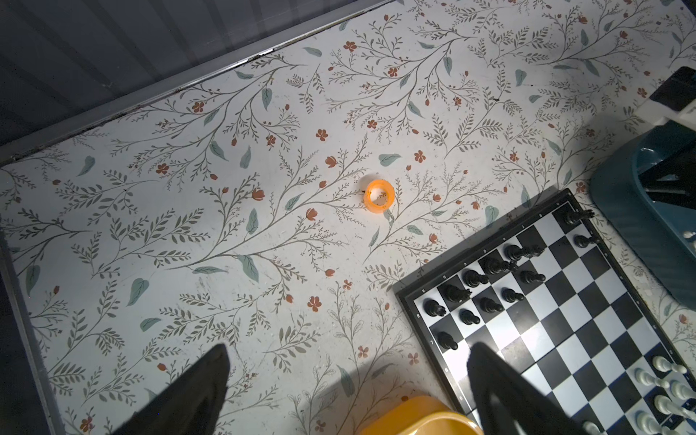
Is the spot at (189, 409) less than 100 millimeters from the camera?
Yes

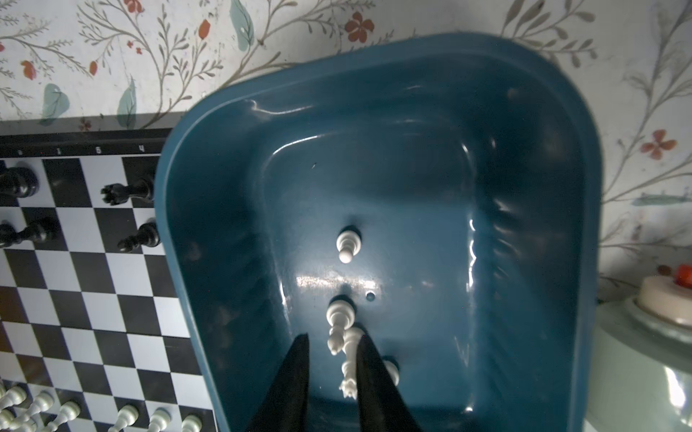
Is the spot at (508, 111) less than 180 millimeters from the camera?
Yes

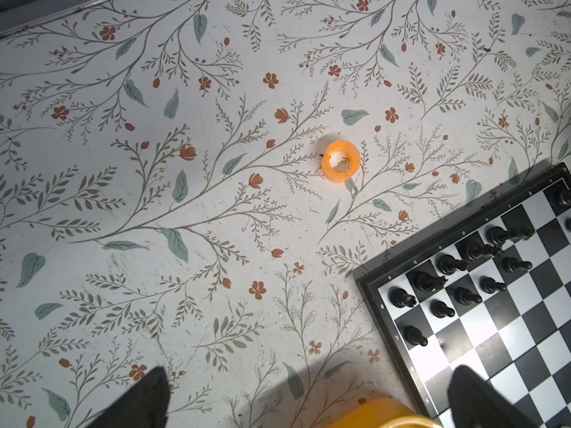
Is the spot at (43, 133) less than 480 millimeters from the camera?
Yes

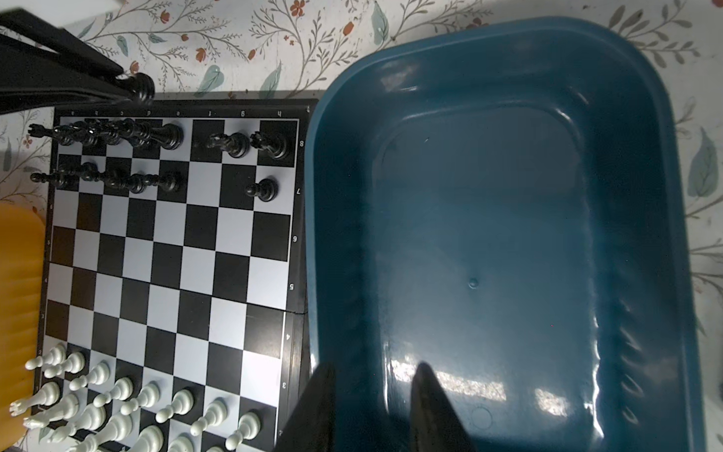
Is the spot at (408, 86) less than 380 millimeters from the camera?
Yes

